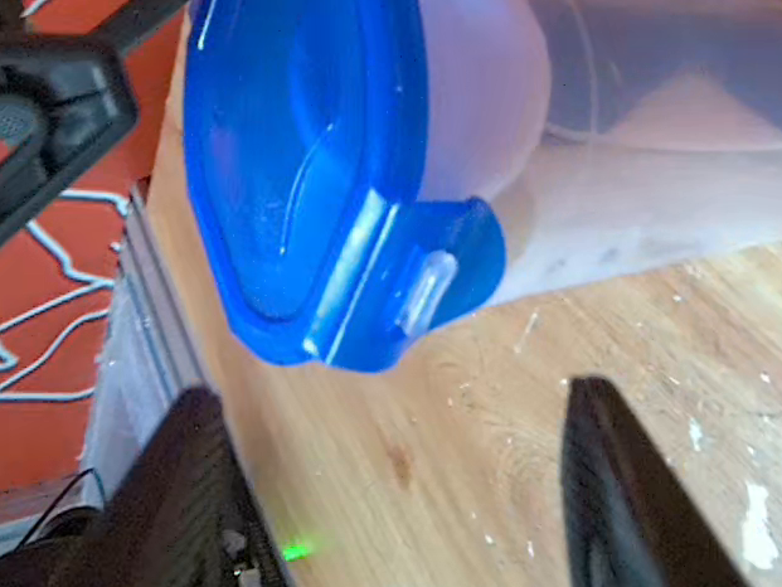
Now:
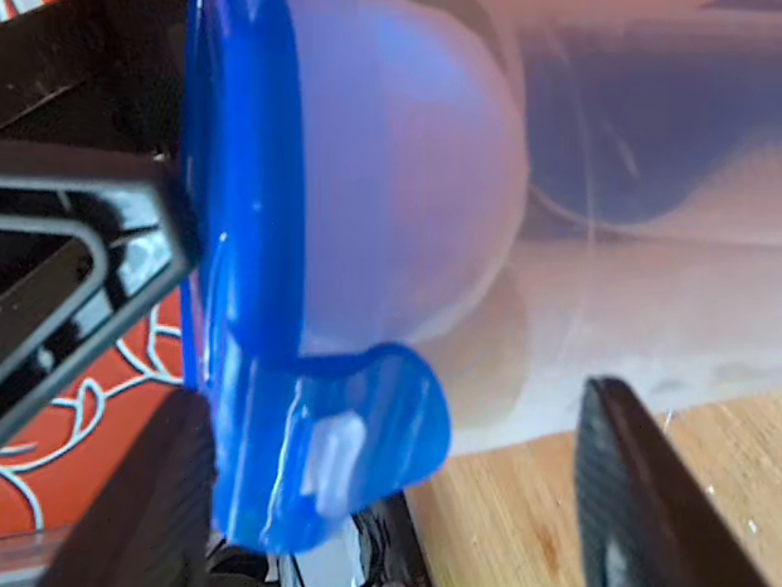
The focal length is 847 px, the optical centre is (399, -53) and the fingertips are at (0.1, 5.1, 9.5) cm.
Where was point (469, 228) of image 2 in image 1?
[515, 120]
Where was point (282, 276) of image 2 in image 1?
[413, 142]
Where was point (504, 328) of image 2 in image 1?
[519, 203]
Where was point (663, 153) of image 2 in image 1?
[632, 75]
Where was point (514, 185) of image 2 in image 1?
[543, 92]
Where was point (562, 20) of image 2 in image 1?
out of view
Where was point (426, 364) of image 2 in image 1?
[495, 216]
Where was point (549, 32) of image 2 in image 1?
out of view
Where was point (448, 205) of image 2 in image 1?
[505, 102]
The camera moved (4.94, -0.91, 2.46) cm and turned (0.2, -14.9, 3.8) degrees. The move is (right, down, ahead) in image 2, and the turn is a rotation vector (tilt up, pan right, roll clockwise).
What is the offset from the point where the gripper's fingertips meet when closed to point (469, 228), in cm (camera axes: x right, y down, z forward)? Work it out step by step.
Same point in image 1: (515, 120)
Lens distortion: small
Corrected for the turn = (515, 120) rotated by (-0.2, 14.9, -3.8) degrees = (766, 120)
Disparity in x = 766 - 469 = 297 px
Pixels from centre = 766 - 399 = 367 px
Depth = (focal length × move right - pixels from centre × move ahead) / disparity = (847 × 4.94 - 367 × 2.46) / 297 = (4184.18 - 902.82) / 297 = 3281.36 / 297 = 11.0 cm
Right of the camera ≈ 0.9 cm
Down from the camera ≈ 3.4 cm
From the fingertips = (right, down, depth) - fingertips = (0.9, 3.4, 11.0) - (0.1, 5.1, 9.5) = (0.8, -1.7, 1.5) cm
Between the fingers? no
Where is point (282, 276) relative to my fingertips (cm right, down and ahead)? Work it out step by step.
Same point in image 1: (413, 142)
Lens distortion: small
Corrected for the turn = (413, 142) rotated by (-0.2, 14.9, -3.8) degrees = (653, 144)
Disparity in x = 653 - 282 = 371 px
Pixels from centre = 653 - 399 = 254 px
Depth = (focal length × move right - pixels from centre × move ahead) / disparity = (847 × 4.94 - 254 × 2.46) / 371 = (4184.18 - 624.84) / 371 = 3559.34 / 371 = 9.6 cm
Right of the camera ≈ -1.3 cm
Down from the camera ≈ 3.5 cm
From the fingertips = (right, down, depth) - fingertips = (-1.3, 3.5, 9.6) - (0.1, 5.1, 9.5) = (-1.4, -1.6, 0.1) cm
Between the fingers? maybe
